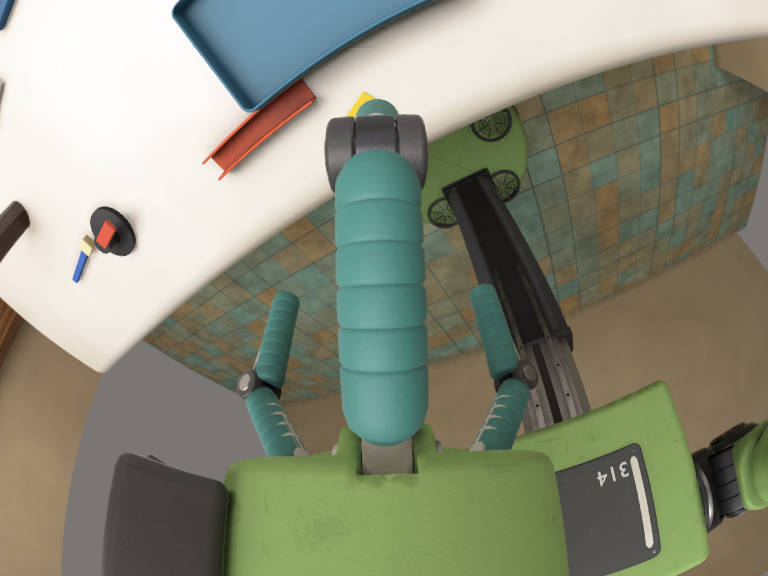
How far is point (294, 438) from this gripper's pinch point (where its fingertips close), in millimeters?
84

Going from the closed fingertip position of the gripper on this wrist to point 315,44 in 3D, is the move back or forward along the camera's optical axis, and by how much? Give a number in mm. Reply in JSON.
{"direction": "forward", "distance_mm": 54}

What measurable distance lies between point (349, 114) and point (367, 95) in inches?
0.99

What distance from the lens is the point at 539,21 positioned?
6.95 inches

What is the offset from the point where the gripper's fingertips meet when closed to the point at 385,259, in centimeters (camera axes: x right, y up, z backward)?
(0.1, -1.3, 9.1)

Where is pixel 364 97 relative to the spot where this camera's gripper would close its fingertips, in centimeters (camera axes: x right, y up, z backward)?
(-1.7, 15.7, -10.9)

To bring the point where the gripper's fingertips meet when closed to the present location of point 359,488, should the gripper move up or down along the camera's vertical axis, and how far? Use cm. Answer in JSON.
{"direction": "down", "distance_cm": 4.4}

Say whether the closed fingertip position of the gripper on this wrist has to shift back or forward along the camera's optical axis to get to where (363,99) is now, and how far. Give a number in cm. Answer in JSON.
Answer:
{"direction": "forward", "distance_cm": 11.1}

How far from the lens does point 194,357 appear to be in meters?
2.293

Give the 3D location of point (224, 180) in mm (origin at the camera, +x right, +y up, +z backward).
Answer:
(-178, 120, -296)

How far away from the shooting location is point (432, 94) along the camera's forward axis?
0.791 ft

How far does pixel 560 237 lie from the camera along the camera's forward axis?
4.713 feet

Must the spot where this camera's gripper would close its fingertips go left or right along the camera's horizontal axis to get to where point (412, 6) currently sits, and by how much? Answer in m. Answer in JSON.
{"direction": "right", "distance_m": 0.021}

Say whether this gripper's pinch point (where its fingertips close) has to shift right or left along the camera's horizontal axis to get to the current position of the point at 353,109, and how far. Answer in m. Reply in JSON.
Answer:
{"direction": "left", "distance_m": 0.028}

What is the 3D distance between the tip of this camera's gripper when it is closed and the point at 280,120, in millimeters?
211

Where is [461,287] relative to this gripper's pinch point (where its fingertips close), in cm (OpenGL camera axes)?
(44.2, -1.4, -157.6)

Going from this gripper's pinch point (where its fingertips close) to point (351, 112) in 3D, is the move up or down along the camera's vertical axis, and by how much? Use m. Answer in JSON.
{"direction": "up", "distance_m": 0.147}

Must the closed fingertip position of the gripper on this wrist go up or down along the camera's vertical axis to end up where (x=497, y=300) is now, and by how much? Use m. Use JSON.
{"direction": "down", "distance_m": 0.023}
